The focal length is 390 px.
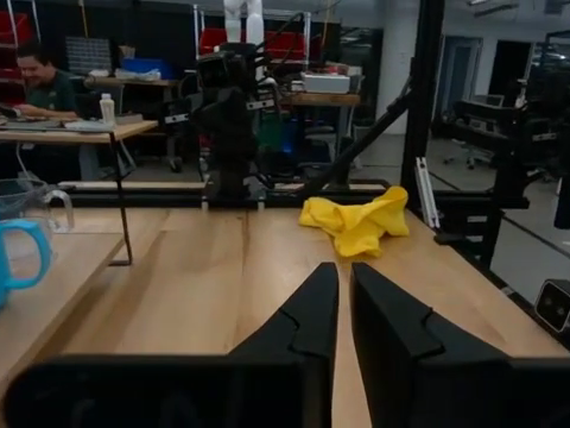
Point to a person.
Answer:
(38, 81)

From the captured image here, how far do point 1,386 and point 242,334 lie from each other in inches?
7.58

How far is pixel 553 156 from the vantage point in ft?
2.471

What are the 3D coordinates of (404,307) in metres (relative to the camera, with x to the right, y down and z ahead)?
(0.024, 0.019, 0.074)

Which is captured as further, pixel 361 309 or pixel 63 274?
pixel 63 274

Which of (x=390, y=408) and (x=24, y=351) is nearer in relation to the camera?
(x=390, y=408)

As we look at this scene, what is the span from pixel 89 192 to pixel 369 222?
0.590 m

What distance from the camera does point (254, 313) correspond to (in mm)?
433

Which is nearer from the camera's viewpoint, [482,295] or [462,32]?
[482,295]

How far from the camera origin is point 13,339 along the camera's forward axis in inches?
12.62

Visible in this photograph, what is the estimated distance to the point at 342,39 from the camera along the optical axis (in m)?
4.996

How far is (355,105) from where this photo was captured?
280.9 cm

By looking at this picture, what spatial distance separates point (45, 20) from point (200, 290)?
19.510ft

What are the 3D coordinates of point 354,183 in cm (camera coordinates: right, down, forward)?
(17.2, -7.4, 93.4)

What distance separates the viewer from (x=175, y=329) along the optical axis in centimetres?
40.2

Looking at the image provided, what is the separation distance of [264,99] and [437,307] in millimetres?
379

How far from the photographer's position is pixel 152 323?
16.25 inches

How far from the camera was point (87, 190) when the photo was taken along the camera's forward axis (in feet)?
2.762
